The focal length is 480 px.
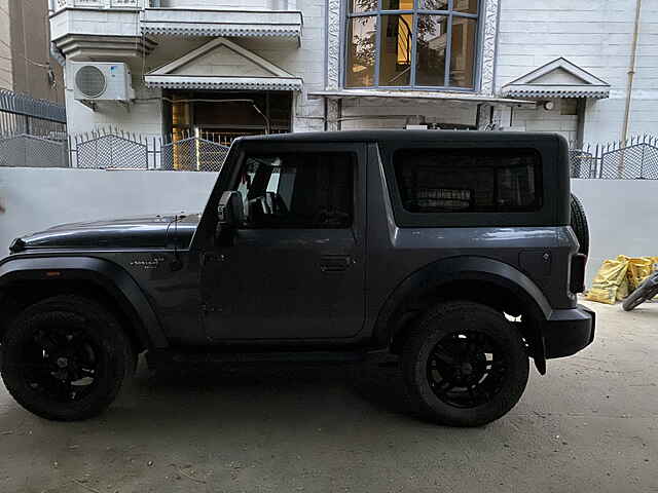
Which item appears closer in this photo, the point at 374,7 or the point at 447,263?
the point at 447,263

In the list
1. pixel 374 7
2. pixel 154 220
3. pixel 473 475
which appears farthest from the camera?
pixel 374 7

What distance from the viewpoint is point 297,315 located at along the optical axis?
324 cm

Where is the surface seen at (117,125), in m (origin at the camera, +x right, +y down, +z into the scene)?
(-4.45, -2.54, 10.02)

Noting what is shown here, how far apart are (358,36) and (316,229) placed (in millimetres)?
7932

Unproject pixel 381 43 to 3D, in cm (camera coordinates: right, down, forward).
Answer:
(109, -418, 980)

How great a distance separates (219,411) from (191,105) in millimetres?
8398

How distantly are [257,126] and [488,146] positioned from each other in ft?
26.3

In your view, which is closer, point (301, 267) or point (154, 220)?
point (301, 267)

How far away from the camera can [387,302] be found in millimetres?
3223

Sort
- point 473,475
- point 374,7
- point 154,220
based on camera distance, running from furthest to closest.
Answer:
point 374,7, point 154,220, point 473,475

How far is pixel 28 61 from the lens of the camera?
1530 cm

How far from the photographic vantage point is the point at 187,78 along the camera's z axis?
9258mm

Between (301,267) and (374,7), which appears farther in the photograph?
(374,7)

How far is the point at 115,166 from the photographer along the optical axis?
794 centimetres

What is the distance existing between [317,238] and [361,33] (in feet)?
26.2

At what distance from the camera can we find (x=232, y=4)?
9.76 m

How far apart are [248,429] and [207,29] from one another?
26.8 feet

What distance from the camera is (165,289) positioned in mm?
3201

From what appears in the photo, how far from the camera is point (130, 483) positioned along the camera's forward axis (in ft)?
8.93

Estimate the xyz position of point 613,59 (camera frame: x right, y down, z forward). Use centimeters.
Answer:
(587, -387, 982)

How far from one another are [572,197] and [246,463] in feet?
10.0

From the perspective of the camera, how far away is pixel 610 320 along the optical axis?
604 centimetres
